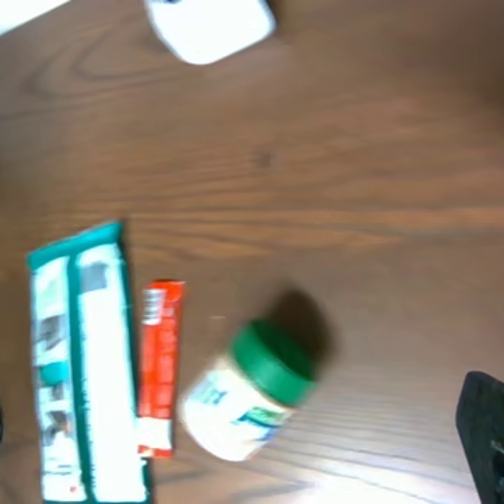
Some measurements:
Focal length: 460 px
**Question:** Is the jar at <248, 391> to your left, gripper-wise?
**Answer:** No

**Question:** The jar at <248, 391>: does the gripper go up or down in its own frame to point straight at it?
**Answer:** Down

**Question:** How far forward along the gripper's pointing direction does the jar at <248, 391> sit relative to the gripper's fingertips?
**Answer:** Around 170 millimetres

